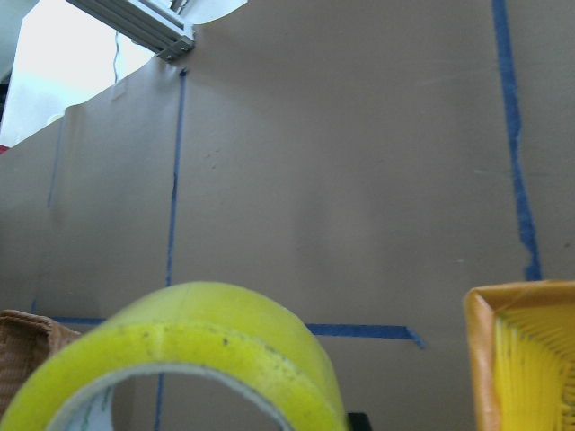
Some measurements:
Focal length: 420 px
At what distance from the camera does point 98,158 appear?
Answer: 28.0 inches.
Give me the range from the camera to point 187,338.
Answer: 4.1 inches.
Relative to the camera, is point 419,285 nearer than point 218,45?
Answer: Yes.
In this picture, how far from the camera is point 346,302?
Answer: 14.0 inches.
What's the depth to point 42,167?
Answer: 34.2 inches.
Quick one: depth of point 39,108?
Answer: 49.8 inches.
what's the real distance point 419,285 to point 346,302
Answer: 2.6 inches.
